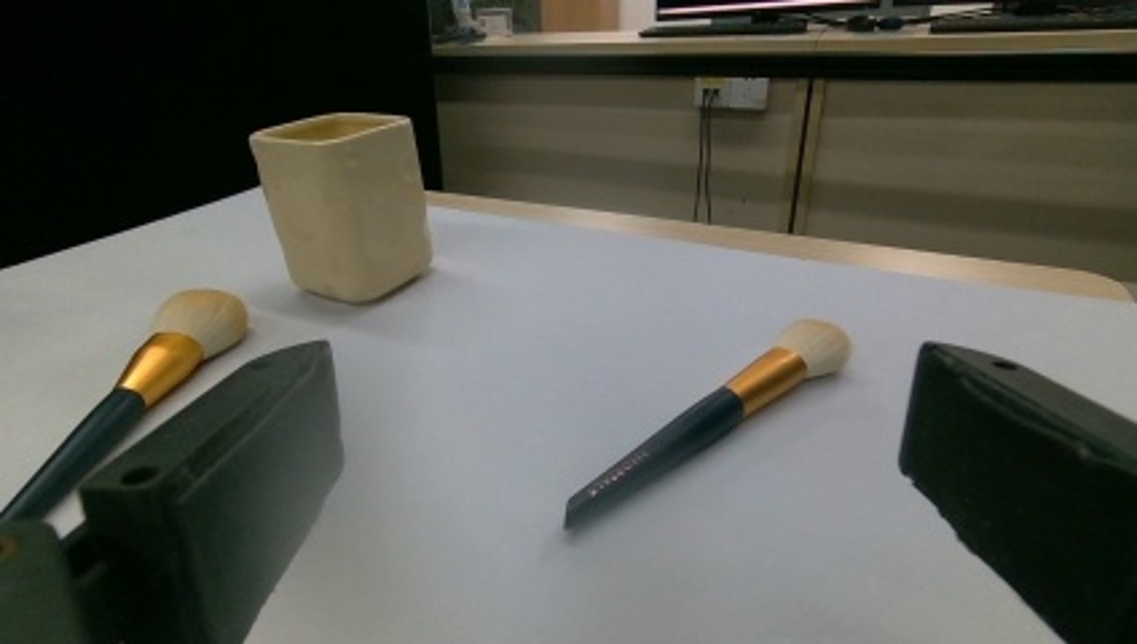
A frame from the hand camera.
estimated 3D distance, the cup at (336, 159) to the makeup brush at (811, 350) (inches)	11
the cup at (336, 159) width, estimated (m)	0.10
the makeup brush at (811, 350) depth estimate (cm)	28
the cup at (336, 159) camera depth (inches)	13
